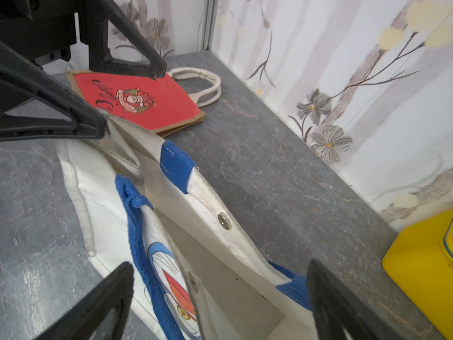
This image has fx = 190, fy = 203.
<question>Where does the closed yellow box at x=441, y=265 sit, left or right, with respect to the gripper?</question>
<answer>right</answer>
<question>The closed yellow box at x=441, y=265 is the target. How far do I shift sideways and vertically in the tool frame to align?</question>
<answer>36.1 cm right / 18.6 cm down</answer>
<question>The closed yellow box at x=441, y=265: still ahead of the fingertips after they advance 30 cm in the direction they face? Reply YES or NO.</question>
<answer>NO</answer>
